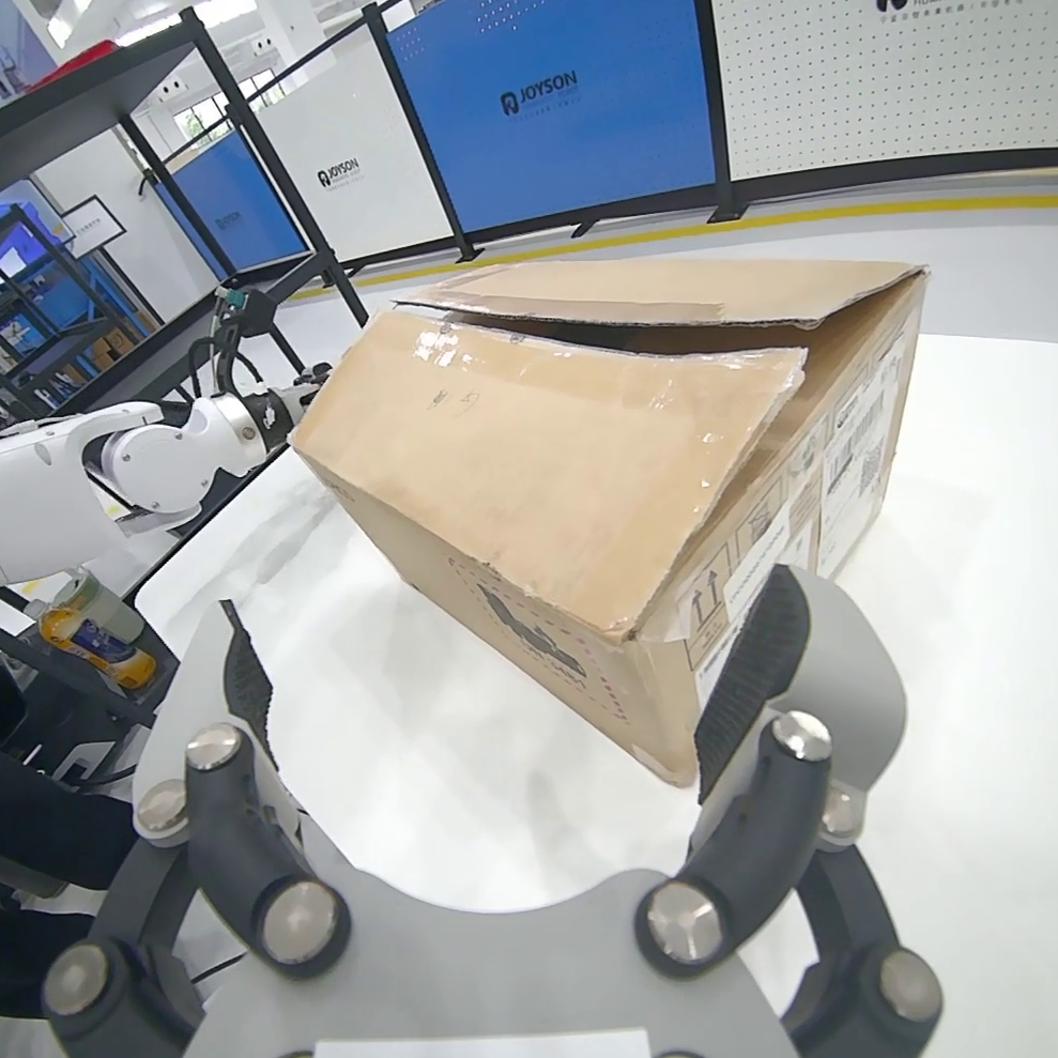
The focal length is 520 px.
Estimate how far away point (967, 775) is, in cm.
23.8
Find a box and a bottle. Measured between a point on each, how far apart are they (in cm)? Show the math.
Box: at (587, 455), depth ≈ 21.3 cm
Bottle: at (140, 671), depth ≈ 86.4 cm
Difference in the image plane ≈ 67.3 cm
Depth difference = 86.4 - 21.3 = 65.1 cm
Total distance = √(difference in the image plane² + depth difference²) = √(67.3² + 65.1²) = 93.6 cm
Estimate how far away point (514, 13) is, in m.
1.91
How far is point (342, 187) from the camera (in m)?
3.01
